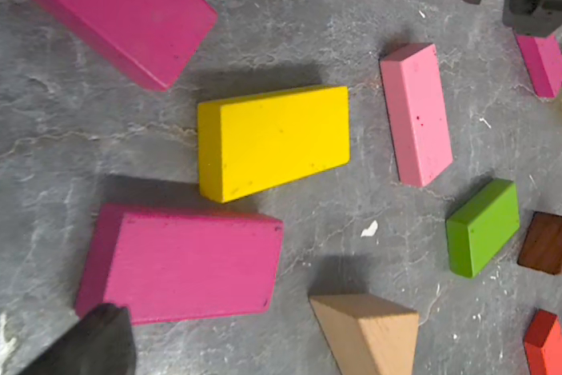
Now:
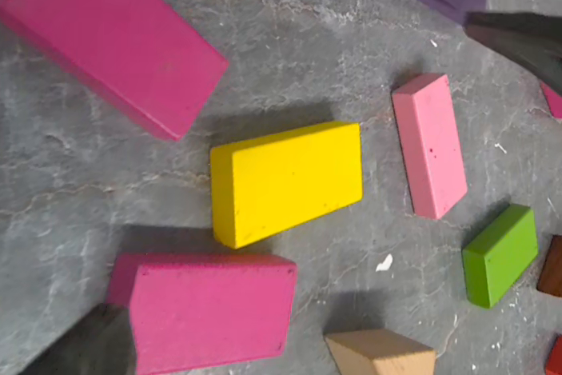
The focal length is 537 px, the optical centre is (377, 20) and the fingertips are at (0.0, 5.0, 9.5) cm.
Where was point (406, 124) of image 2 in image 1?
[394, 92]
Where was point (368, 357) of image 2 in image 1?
[353, 316]
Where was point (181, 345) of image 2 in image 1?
[166, 296]
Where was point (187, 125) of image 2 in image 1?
[174, 76]
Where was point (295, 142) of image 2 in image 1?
[282, 100]
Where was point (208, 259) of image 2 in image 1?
[194, 212]
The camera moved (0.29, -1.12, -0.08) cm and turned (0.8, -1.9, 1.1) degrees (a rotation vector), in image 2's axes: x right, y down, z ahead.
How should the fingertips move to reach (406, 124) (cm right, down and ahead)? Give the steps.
Match in image 1: (394, 92)
Lens distortion: small, but non-square pixels can throw off triangulation
Depth by eye ≈ 25.5 cm
Right of the camera ≈ 1.4 cm
Down from the camera ≈ 4.6 cm
From the fingertips = (right, down, depth) - fingertips = (1.4, 4.6, 25.5) - (0.0, 5.0, 9.5) = (1.4, -0.4, 16.0) cm
Between the fingers? no
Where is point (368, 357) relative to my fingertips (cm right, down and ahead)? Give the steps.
Match in image 1: (353, 316)
Lens distortion: small, but non-square pixels can throw off triangulation
Depth by eye ≈ 20.4 cm
Right of the camera ≈ -0.4 cm
Down from the camera ≈ 12.0 cm
From the fingertips = (right, down, depth) - fingertips = (-0.4, 12.0, 20.4) - (0.0, 5.0, 9.5) = (-0.4, 7.0, 10.9) cm
Between the fingers? no
